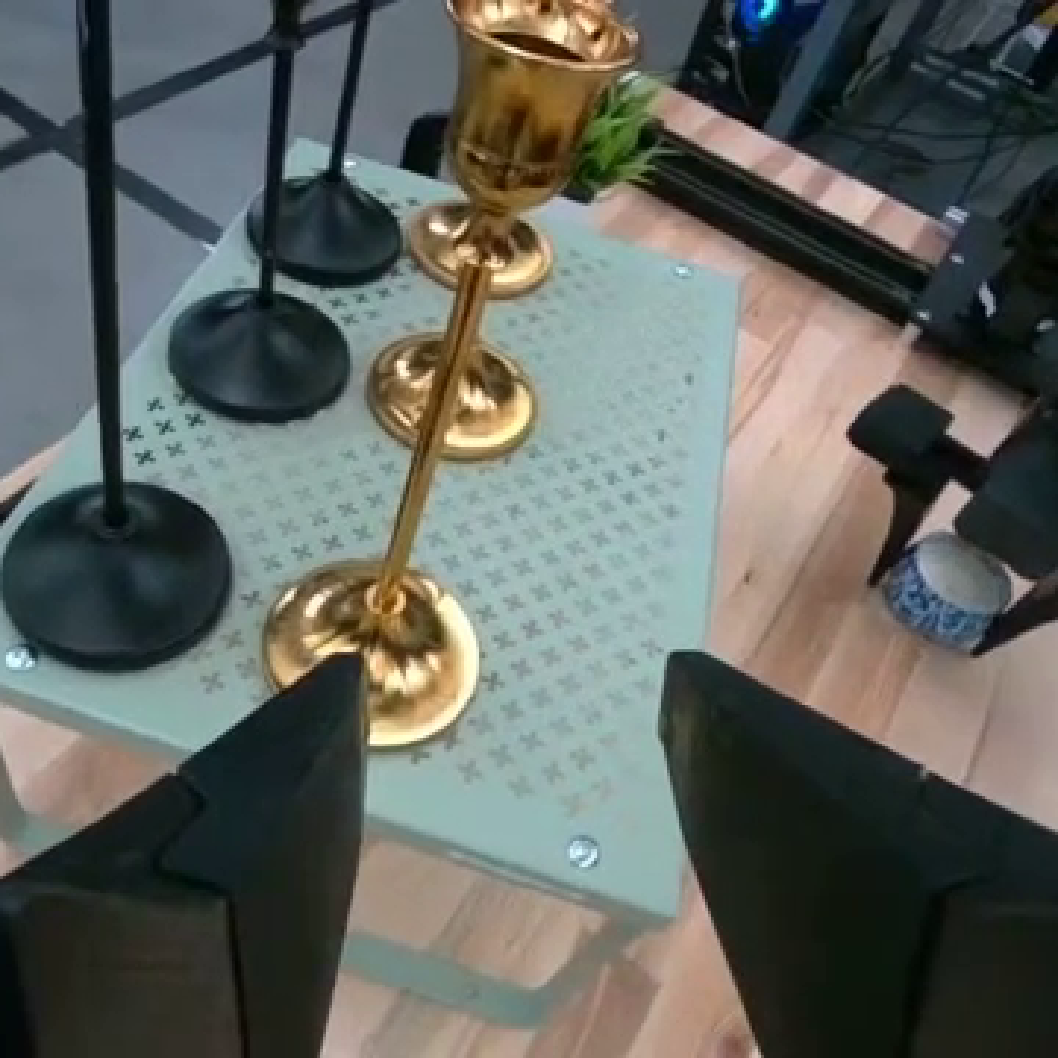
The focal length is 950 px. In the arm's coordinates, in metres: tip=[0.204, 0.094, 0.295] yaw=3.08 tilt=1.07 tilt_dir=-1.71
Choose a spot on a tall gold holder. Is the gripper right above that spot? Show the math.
Tall gold holder: at (380, 618)
Going straight down, the gripper lands at: (391, 1047)
Offset right in the image ≈ -0.008 m
Offset up in the image ≈ 0.113 m
Image right, in the arm's axes = (cos(yaw), sin(yaw)) = (cos(3.08), sin(3.08)) = (-0.998, 0.062)
Image up, in the arm's axes = (-sin(yaw), cos(yaw)) = (-0.062, -0.998)
Move = offset right × image right + offset up × image up = -0.008 × (-0.998, 0.062) + 0.113 × (-0.062, -0.998) = (0.001, -0.113) m
Target = tip + move = (0.204, 0.094) + (0.001, -0.113) = (0.205, -0.019) m
Distance to move = √(0.001² + (-0.113)²) = 0.113 m
Lined up (within 0.02 m)? 0.113 ≥ 0.02, so no
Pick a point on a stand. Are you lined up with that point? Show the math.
Stand: at (119, 562)
Going straight down, the gripper lands at: (391, 1047)
Offset right in the image ≈ -0.085 m
Offset up in the image ≈ 0.119 m
Image right, in the arm's axes = (cos(yaw), sin(yaw)) = (cos(3.08), sin(3.08)) = (-0.998, 0.062)
Image up, in the arm's axes = (-sin(yaw), cos(yaw)) = (-0.062, -0.998)
Move = offset right × image right + offset up × image up = -0.085 × (-0.998, 0.062) + 0.119 × (-0.062, -0.998) = (0.077, -0.124) m
Target = tip + move = (0.204, 0.094) + (0.077, -0.124) = (0.281, -0.030) m
Distance to move = √(0.077² + (-0.124)²) = 0.146 m
Lined up (within 0.02 m)? 0.146 ≥ 0.02, so no
